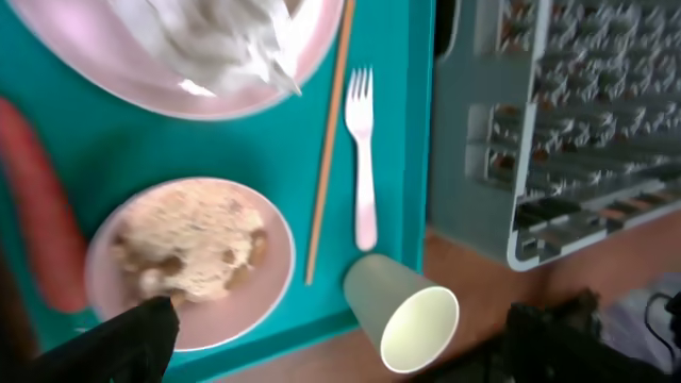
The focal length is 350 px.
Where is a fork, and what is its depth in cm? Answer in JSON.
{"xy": [360, 88], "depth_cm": 27.3}
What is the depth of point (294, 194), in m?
0.28
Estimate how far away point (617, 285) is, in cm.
59.9
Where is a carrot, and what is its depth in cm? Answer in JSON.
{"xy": [53, 235], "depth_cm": 19.7}
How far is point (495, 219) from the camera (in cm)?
27.1
